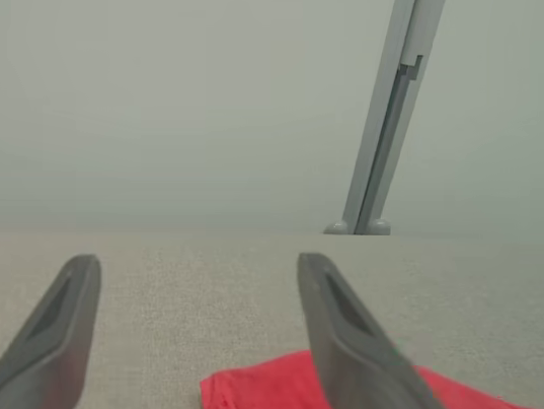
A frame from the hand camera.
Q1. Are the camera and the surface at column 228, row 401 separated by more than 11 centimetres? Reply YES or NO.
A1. YES

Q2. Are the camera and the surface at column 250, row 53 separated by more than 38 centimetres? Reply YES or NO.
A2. YES

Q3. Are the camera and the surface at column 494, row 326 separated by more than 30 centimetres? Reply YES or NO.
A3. YES

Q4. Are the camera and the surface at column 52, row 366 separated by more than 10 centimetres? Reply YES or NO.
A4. NO

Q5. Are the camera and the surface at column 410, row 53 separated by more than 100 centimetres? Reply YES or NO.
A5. NO

